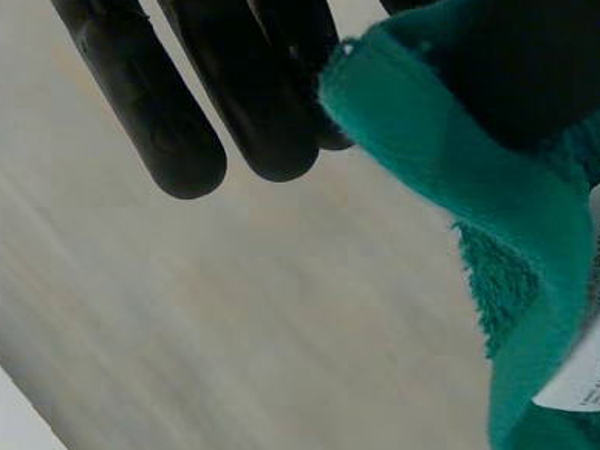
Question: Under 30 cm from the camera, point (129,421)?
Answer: No.

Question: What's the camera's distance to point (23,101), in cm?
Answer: Approximately 61.2 cm.

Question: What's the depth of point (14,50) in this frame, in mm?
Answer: Approximately 620 mm.

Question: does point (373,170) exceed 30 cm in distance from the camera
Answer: Yes.

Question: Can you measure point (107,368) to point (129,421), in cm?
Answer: Approximately 5.0 cm.

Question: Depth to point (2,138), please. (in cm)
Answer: Approximately 61.2 cm.

